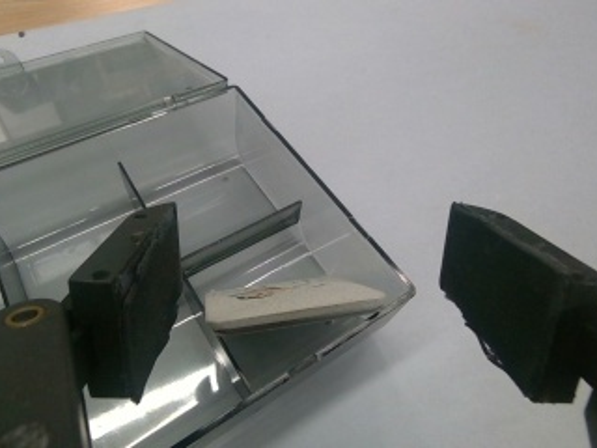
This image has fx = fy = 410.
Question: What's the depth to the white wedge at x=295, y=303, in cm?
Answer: 13.0 cm.

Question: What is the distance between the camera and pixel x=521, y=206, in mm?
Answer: 231 mm.

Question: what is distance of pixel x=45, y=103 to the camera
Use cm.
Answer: 22.4 cm.

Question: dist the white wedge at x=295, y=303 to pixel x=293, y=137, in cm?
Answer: 13.4 cm.

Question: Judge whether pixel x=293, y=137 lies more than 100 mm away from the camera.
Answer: Yes.

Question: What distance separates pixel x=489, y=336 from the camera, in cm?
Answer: 8.8 cm.

